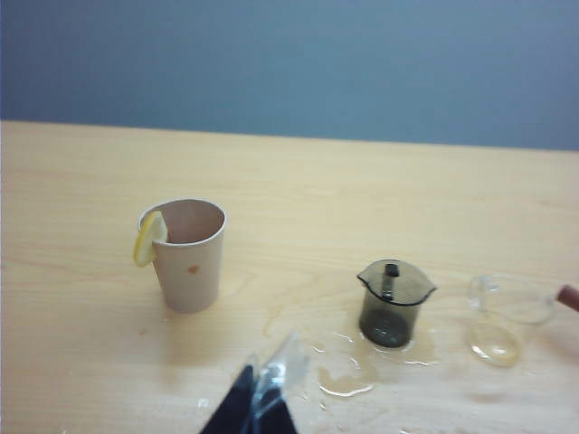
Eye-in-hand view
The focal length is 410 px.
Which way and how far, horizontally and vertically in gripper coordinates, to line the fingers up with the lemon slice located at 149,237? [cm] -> Left 11cm, down 9cm
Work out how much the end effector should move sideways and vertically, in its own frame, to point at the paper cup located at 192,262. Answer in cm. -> Left 8cm, down 13cm
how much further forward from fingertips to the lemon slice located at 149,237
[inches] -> About 8in
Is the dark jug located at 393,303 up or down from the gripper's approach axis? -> Down
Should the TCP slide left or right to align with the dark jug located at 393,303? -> Right
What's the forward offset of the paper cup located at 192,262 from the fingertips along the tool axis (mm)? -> About 229mm
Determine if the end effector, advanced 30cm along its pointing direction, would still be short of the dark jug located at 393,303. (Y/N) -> N
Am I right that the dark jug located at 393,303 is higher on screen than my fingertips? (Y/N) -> Y
